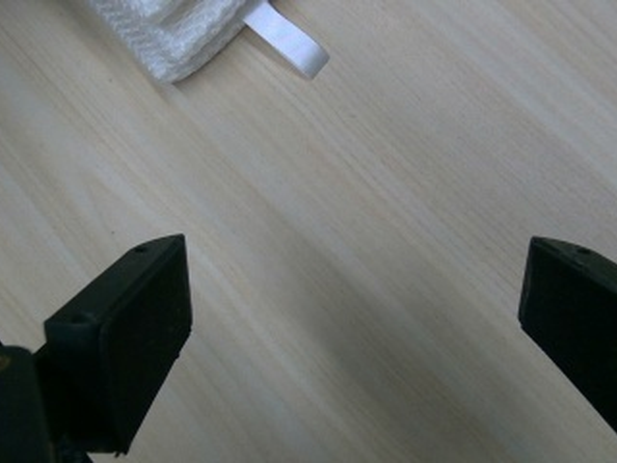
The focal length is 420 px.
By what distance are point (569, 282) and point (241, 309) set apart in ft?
0.33

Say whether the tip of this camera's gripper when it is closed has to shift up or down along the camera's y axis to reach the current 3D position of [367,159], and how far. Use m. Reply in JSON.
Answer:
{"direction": "up", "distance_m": 0.031}

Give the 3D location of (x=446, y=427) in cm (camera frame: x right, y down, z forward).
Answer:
(4.4, 6.2, 13.1)

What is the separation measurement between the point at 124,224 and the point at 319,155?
7.5cm

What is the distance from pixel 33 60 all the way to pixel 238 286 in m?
0.12

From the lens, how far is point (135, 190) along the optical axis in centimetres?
15.3

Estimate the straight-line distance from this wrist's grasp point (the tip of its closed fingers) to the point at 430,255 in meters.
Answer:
0.04

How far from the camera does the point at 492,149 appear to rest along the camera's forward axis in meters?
0.14

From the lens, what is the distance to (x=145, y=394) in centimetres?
7.4

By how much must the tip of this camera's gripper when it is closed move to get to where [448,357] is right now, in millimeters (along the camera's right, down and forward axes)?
(33, 34, 21)

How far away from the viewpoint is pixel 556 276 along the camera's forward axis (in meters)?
0.08

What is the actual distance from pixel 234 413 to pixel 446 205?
100mm

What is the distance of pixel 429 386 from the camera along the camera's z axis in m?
0.13

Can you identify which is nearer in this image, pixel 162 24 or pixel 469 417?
pixel 469 417

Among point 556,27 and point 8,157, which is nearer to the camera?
point 556,27

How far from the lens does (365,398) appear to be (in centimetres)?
13.6

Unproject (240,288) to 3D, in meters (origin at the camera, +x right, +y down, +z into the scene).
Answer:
(-0.023, 0.020, 0.145)

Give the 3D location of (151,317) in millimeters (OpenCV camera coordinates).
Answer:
(-28, 16, 76)

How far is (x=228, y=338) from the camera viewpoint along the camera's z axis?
14.4 cm

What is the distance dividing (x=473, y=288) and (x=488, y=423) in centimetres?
4.2

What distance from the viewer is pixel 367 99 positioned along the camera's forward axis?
0.466ft

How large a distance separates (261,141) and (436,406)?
0.10 metres

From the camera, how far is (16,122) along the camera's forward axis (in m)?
0.16

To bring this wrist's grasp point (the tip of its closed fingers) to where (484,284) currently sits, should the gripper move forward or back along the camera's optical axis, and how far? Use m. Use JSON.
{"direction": "forward", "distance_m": 0.020}

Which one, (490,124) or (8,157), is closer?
(490,124)
